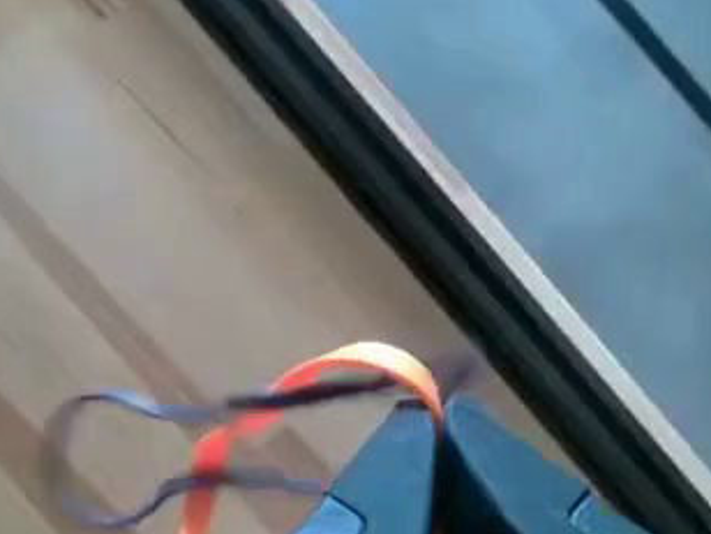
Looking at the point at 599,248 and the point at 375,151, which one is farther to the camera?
the point at 599,248

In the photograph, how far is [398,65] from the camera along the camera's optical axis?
4.556ft

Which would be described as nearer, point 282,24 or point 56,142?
point 56,142

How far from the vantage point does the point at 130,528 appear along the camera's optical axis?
211mm

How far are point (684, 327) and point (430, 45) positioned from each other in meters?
0.718

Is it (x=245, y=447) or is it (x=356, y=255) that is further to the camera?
(x=356, y=255)

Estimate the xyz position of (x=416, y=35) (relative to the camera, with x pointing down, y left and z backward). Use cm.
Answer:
(-43.3, -11.6, -142.8)

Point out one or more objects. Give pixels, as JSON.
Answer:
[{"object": "thin dark band", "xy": [116, 417]}, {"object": "orange band", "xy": [370, 354]}]

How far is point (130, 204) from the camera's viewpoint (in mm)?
243

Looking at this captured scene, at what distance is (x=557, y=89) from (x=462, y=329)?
1.337 meters

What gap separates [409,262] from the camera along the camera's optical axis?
0.876 feet

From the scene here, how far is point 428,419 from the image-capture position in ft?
0.311

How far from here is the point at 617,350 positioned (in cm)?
133.0

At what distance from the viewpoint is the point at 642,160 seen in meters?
1.508

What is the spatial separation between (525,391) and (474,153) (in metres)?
1.152

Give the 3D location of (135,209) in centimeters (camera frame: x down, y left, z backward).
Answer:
(-1.8, 7.1, -24.4)

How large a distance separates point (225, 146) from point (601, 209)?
1277 millimetres

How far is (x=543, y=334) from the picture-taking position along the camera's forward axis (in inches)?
10.13
